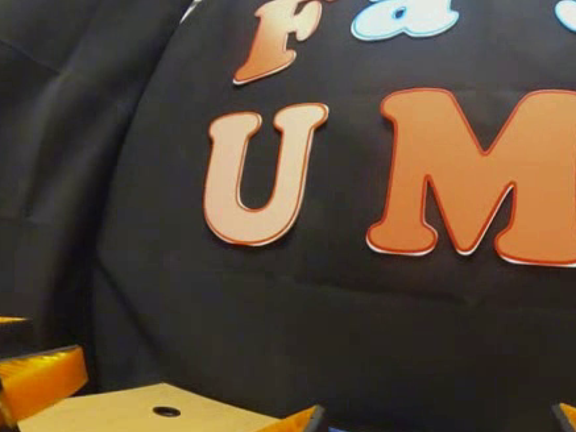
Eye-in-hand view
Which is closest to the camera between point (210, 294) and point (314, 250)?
Point (314, 250)

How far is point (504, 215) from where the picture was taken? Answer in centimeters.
61.1 cm

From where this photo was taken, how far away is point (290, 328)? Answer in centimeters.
79.4 cm

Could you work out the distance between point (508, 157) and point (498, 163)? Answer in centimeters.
2.1 cm

